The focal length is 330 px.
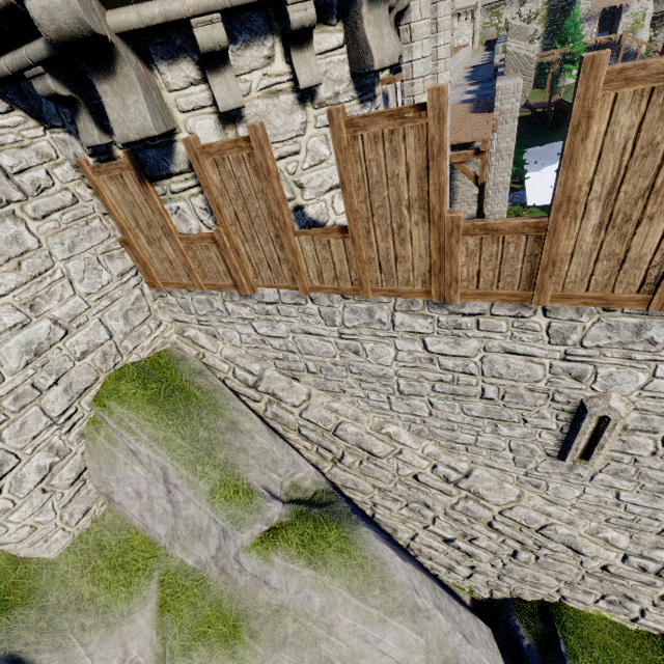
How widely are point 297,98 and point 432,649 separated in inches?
366

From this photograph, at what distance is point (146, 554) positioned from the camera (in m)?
5.73

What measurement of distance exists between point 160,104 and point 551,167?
40.5 metres

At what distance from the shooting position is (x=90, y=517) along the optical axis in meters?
5.65

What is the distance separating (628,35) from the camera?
51.2 metres

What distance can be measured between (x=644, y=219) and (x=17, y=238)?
7.13 metres

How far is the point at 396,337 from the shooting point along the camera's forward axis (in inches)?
193

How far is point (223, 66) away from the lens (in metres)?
3.86

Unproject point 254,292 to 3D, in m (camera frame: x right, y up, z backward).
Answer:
(-1.22, 0.63, -5.25)

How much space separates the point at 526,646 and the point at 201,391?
30.9ft

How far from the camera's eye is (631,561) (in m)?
6.23

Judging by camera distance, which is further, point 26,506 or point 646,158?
point 26,506

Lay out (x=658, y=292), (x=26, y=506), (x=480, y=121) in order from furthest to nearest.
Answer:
1. (x=480, y=121)
2. (x=26, y=506)
3. (x=658, y=292)

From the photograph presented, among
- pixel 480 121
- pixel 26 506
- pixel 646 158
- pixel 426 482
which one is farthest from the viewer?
pixel 480 121

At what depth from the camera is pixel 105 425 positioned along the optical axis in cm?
549

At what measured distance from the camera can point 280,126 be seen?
453 centimetres

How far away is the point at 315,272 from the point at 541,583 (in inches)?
344

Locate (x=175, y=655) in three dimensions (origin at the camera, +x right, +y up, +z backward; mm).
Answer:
(-2522, -5221, -5363)

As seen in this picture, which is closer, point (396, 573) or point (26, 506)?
point (26, 506)

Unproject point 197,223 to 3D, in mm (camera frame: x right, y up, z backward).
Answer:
(-1979, 1597, -4891)

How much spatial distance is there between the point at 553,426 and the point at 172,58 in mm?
6918

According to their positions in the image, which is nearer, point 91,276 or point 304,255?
point 304,255

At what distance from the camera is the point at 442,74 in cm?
790
